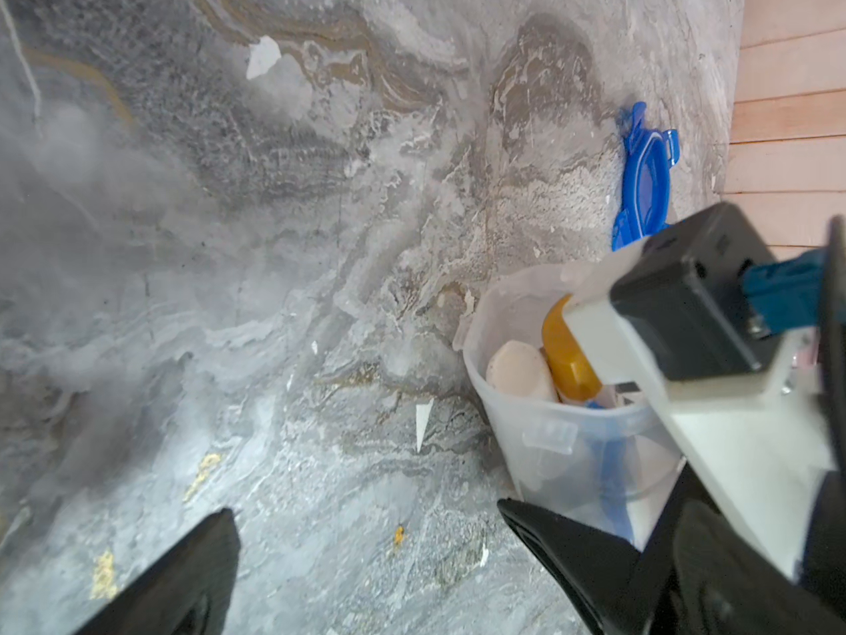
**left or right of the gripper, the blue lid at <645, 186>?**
Right for the blue lid at <645, 186>.

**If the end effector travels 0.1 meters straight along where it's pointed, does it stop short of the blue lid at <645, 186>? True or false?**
true

